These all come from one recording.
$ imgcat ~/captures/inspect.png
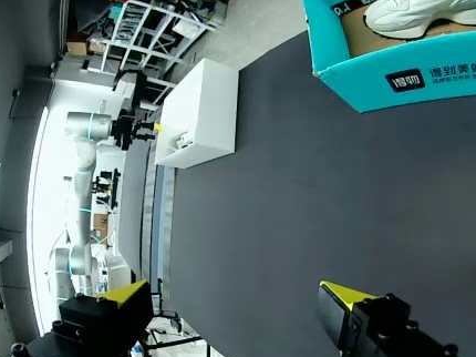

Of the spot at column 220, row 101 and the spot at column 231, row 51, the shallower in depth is the spot at column 220, row 101.
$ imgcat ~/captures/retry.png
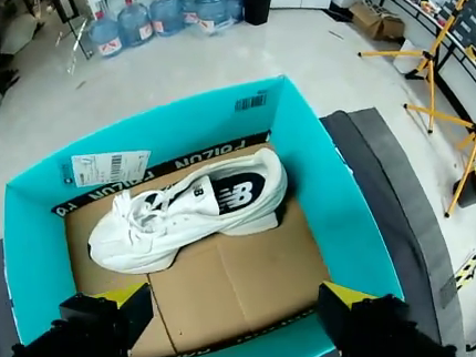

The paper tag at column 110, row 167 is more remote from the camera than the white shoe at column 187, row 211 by 0.04 metres.
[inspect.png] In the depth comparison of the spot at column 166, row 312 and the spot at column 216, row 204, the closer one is the spot at column 216, row 204.
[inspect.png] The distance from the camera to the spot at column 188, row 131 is 0.87 metres.
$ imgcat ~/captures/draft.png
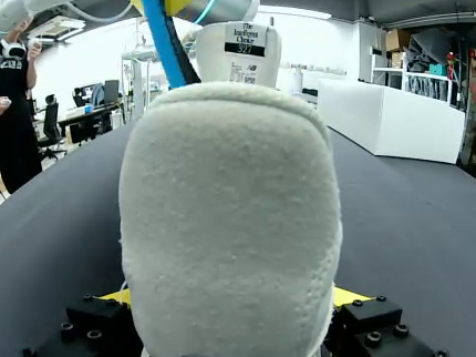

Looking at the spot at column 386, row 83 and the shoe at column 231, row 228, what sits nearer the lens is the shoe at column 231, row 228.
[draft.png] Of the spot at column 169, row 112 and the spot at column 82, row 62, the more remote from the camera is the spot at column 82, row 62.
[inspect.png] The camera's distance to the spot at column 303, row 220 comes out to 0.48 metres.
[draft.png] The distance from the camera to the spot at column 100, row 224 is 0.20 metres.
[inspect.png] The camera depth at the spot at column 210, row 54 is 2.90 metres.
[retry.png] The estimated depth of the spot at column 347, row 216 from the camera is 0.23 metres.
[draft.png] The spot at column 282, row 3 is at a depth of 3.74 metres.
